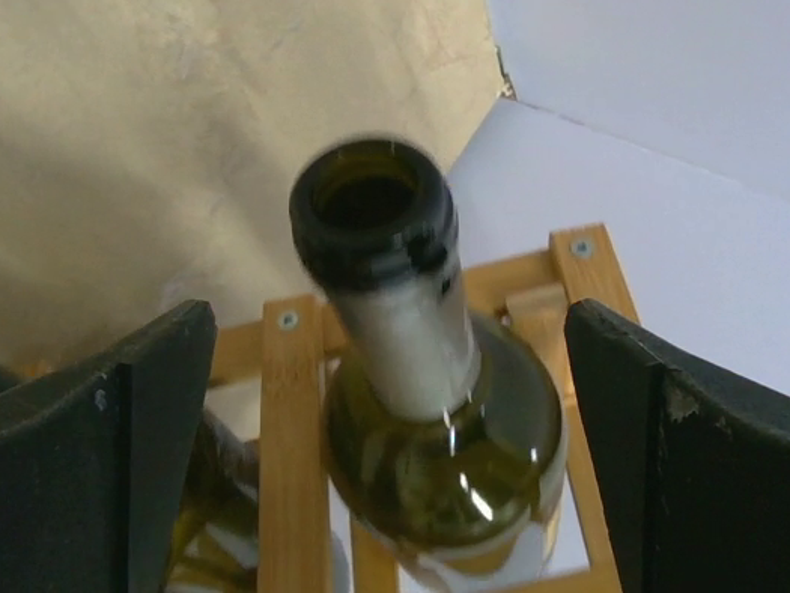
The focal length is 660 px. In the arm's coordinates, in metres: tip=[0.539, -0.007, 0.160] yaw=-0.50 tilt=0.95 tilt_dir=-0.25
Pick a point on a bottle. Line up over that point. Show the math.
Bottle: pixel (447, 426)
Where the gripper would land: (389, 309)
Error right in the picture ≈ 0.003 m
Error up in the picture ≈ -0.035 m
Picture right, in the arm's axes = (cos(yaw), sin(yaw)) = (cos(-0.50), sin(-0.50)) = (0.878, -0.479)
Picture up, in the arm's axes = (-sin(yaw), cos(yaw)) = (0.479, 0.878)
Move = error right × picture right + error up × picture up = 0.003 × (0.878, -0.479) + (-0.035) × (0.479, 0.878) = (-0.014, -0.032) m
Target = tip + move = (0.539, -0.007) + (-0.014, -0.032) = (0.525, -0.039) m
Length of the move = √((-0.014)² + (-0.032)²) = 0.035 m
Lined up already (within 0.02 m)? 0.035 ≥ 0.02, so no
